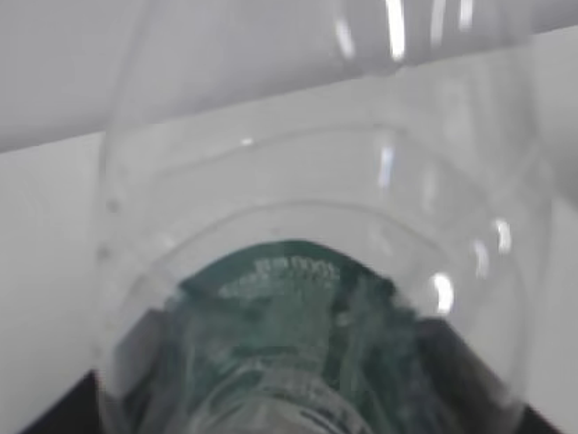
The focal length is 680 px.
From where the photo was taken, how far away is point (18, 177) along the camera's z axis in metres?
0.265

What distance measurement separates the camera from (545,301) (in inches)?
9.31

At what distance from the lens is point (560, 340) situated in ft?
0.736

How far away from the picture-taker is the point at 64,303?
21.6 cm

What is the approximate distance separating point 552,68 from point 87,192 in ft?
0.873

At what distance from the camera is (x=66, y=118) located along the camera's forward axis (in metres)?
0.301

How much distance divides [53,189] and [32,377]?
8.8cm

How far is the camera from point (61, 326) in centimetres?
20.9

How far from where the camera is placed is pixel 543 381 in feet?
0.691

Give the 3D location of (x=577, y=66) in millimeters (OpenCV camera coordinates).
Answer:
(164, -86, 389)

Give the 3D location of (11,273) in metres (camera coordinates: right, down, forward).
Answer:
(-0.090, 0.018, 0.225)

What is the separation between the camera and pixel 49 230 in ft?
0.794

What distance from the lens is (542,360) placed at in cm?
21.7

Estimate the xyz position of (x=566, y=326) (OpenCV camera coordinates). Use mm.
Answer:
(91, 35, 229)
